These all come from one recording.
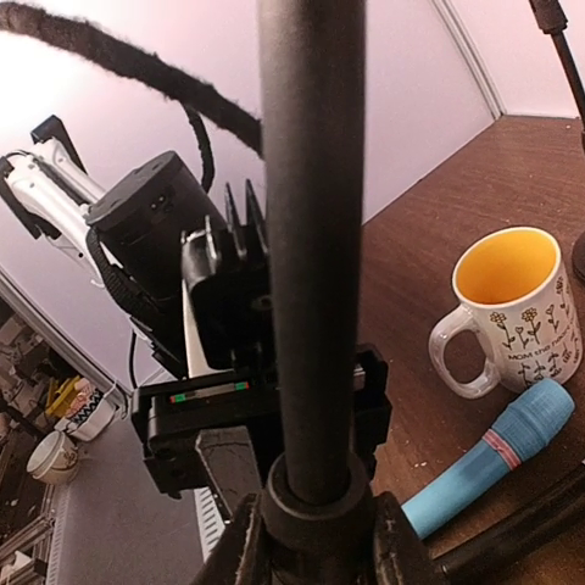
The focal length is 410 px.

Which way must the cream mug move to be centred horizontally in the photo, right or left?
left
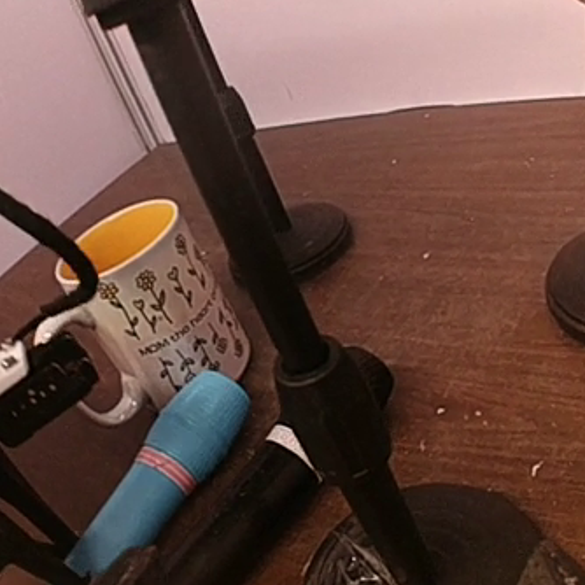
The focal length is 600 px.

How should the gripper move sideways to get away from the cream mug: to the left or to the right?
right
